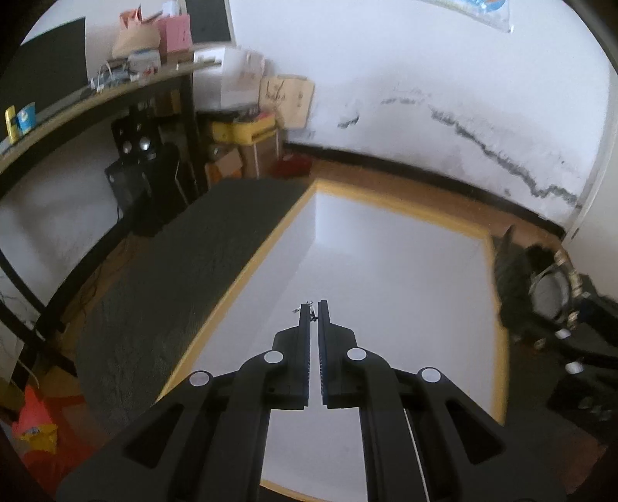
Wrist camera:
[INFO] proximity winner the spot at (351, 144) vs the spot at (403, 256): spot at (403, 256)
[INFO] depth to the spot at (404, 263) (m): 0.335
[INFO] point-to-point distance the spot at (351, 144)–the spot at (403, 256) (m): 1.381
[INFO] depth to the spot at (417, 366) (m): 0.237
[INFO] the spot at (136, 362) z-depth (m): 0.219
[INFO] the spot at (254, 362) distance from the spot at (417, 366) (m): 0.239
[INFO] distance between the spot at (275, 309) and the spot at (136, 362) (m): 0.208
